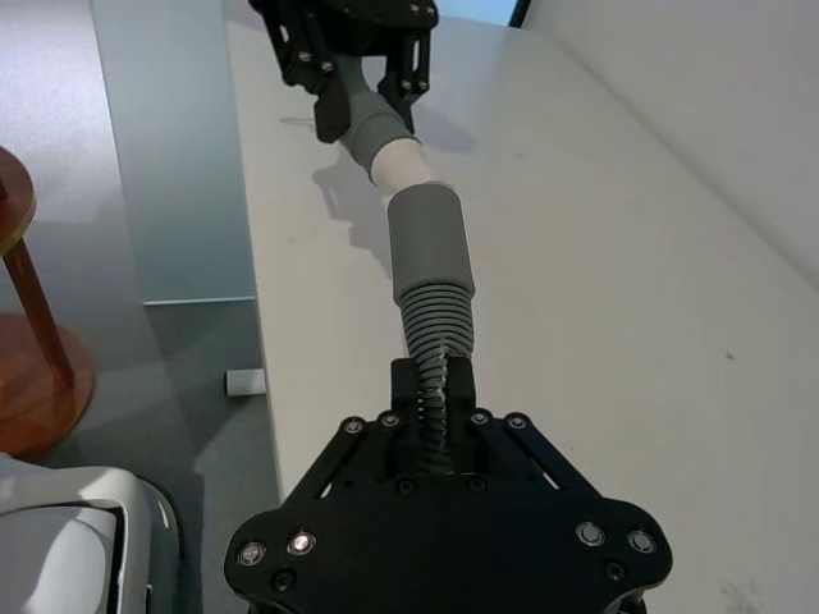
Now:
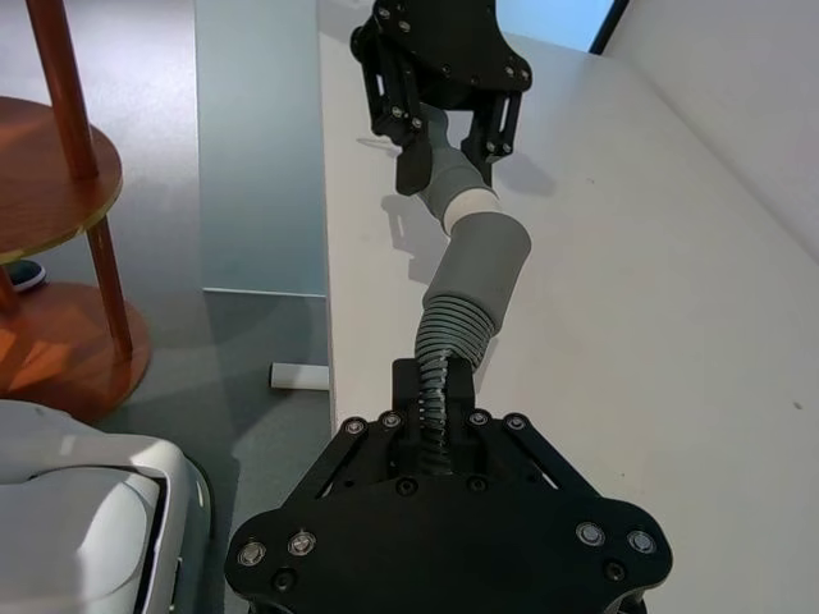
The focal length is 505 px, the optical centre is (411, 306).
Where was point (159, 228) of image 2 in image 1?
[87, 245]
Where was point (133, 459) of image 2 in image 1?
[83, 493]
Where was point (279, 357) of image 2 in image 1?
[232, 364]
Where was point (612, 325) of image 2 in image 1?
[551, 297]
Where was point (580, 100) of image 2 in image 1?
[502, 75]
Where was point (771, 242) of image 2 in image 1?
[694, 199]
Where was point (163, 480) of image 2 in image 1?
[118, 509]
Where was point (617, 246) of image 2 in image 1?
[550, 218]
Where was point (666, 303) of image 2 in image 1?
[601, 270]
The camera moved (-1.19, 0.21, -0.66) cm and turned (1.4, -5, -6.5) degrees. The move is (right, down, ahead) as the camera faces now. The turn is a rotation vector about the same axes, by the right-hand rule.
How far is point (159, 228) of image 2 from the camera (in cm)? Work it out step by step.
Match in image 1: (87, 245)
Lens distortion: small
Corrected for the turn = (87, 245) rotated by (-1.4, 5, 6.5) degrees = (155, 228)
Shift in x = 155 − 159 = -4 px, too small to triangulate
Estimated depth ≈ 141.8 cm
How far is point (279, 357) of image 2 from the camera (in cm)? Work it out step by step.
Match in image 1: (232, 364)
Lens distortion: small
Corrected for the turn = (232, 364) rotated by (-1.4, 5, 6.5) degrees = (274, 357)
Shift in x = 274 − 279 = -5 px, too small to triangulate
Estimated depth ≈ 120.9 cm
